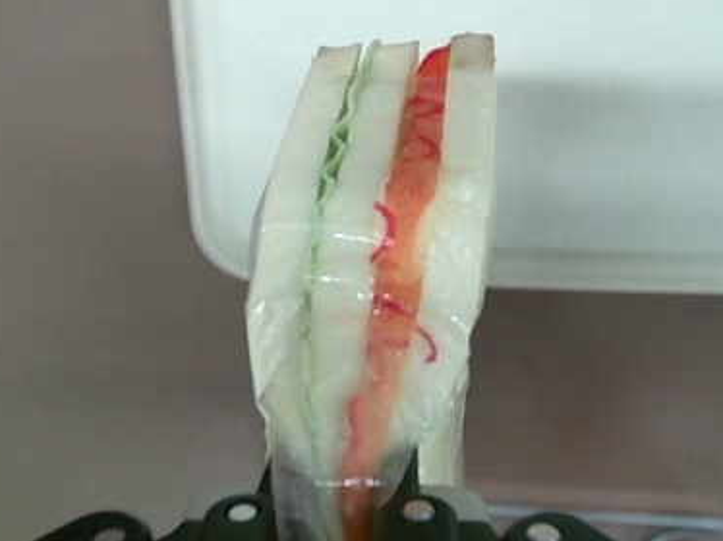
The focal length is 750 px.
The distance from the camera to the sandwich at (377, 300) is 13.6 centimetres.
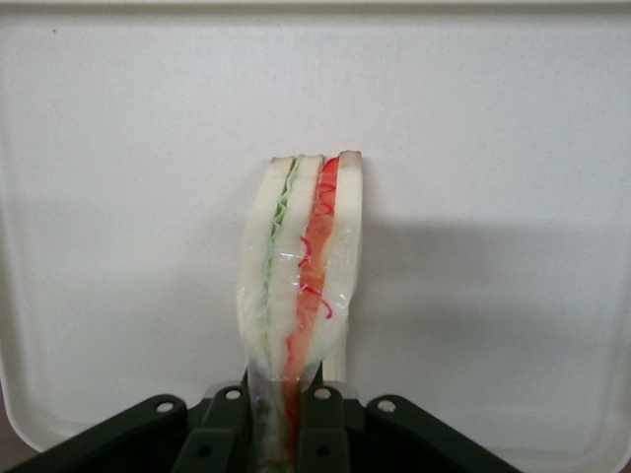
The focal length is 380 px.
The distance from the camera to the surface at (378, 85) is 19.7 centimetres.
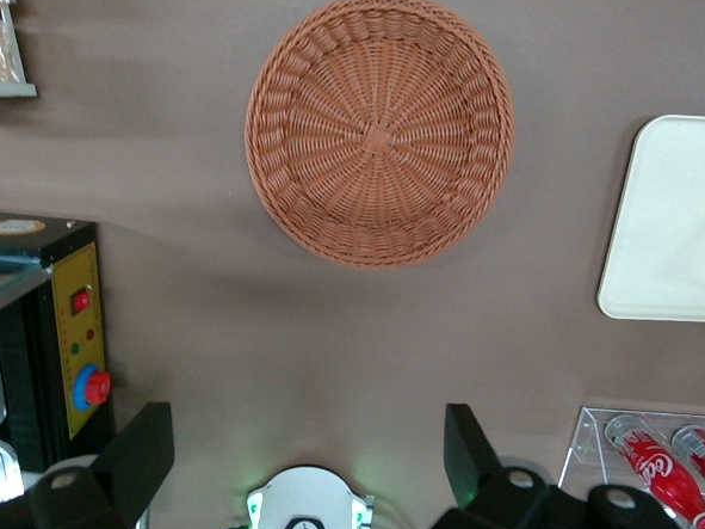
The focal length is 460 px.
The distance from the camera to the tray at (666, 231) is 60.2 centimetres.
